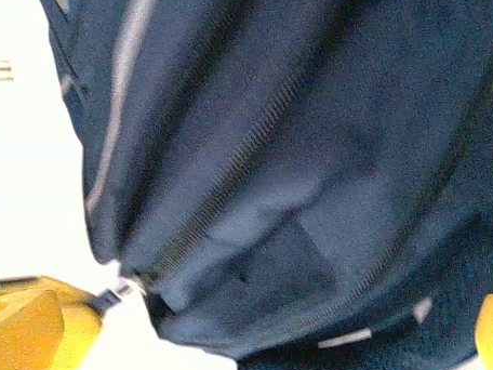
Tell me the along-axis distance from the gripper's tips to the bag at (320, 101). (in inches) 2.1 in in the pointing direction.
For the fingertips to meet the strap at (385, 366), what sideways, vertical and forward/back shift is required in inches? 1.7 in to the right, 2.6 in down and 1.5 in forward, gripper frame.
If I want the fingers aimed exactly at the bag, how do I shift them without going forward in inches? Correction is 0.6 in to the right and 1.2 in up.
